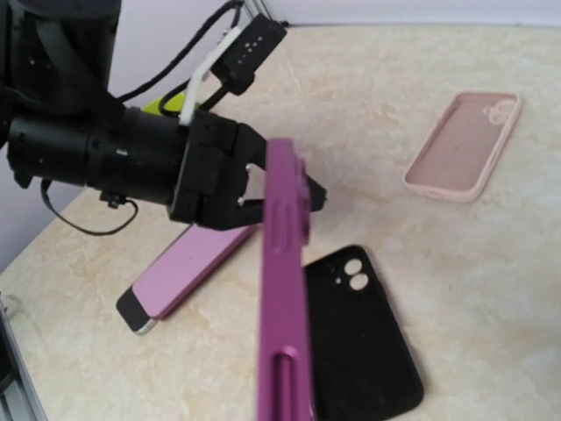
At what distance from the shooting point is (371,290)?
0.35m

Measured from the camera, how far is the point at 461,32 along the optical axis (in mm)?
560

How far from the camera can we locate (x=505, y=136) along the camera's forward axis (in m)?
0.39

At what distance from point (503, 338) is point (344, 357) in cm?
11.4

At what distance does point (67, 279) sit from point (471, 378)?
0.51 m

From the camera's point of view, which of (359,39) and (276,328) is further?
(359,39)

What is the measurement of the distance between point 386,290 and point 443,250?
0.06 m

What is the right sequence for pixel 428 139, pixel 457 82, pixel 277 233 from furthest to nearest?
pixel 457 82 > pixel 428 139 > pixel 277 233

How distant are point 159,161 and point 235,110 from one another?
0.44 m

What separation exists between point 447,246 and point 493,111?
172 millimetres

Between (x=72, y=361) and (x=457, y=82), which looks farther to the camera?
(x=457, y=82)

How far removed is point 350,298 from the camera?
35.3 cm

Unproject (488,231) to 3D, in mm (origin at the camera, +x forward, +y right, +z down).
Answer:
(338, 170, 17)

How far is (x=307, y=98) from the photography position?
0.61 metres

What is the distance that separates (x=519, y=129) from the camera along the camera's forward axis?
396 millimetres

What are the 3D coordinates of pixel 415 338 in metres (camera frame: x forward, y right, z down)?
(0.306, 0.099, 0.091)

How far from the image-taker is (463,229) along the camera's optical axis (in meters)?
0.35

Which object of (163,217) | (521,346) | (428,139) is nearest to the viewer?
(521,346)

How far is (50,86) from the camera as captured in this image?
21.1 centimetres

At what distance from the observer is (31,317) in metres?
0.55

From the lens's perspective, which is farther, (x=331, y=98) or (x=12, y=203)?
(x=12, y=203)

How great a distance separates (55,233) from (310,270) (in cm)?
48.3

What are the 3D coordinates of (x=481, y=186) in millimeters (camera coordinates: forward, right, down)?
(363, 176, -21)
